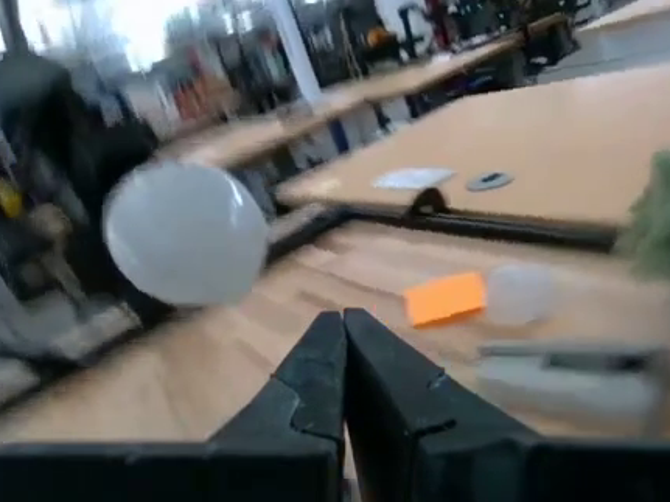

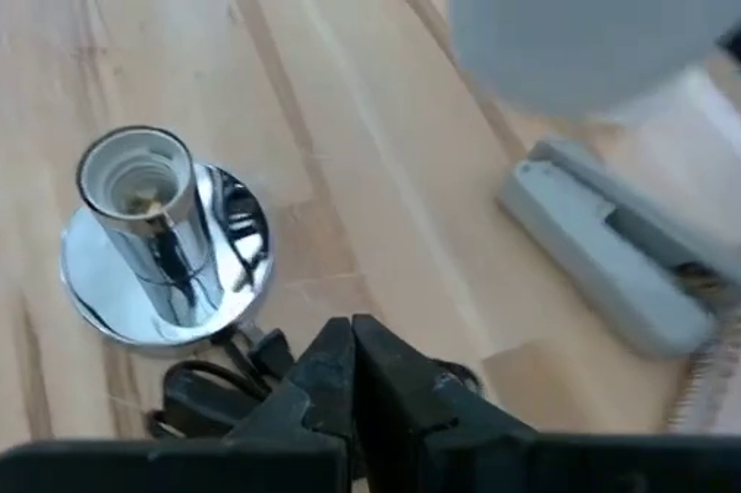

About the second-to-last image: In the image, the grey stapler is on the right.
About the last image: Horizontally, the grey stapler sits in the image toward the right.
